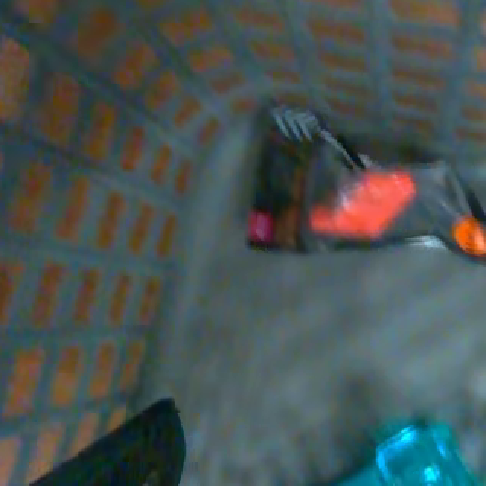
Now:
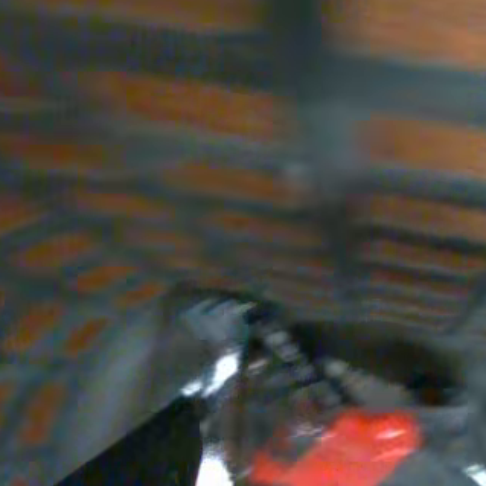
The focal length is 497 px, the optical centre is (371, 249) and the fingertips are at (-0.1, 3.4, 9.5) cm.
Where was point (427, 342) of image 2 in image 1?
[426, 147]
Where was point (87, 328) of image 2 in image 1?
[210, 125]
